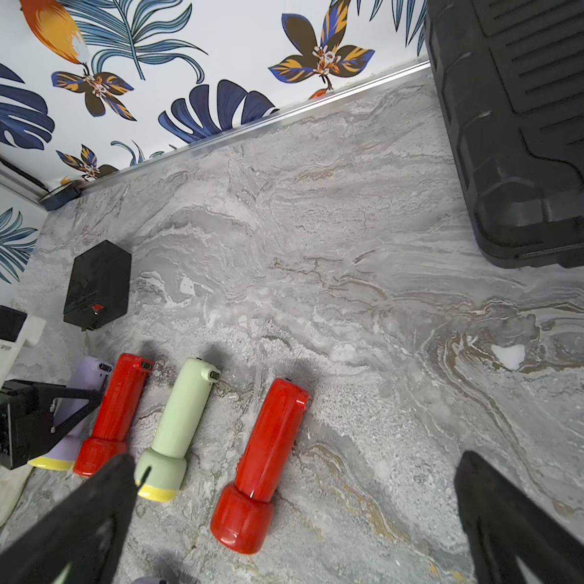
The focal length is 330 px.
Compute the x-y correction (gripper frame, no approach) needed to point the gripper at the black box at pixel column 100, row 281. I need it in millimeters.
Move the gripper 271 mm left and 103 mm down.
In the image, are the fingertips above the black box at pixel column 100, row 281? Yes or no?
No.
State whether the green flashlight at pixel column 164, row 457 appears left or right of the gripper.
Hmm, left.
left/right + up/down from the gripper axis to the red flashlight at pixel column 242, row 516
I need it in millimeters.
Move 44 mm left and 169 mm down.
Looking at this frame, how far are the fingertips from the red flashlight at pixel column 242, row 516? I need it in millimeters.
Close to 195 mm.
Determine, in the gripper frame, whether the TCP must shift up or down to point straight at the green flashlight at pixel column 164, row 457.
You'd move down.
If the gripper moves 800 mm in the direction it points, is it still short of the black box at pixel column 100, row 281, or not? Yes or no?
no
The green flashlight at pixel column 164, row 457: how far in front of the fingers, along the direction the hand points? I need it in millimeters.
145 mm more.
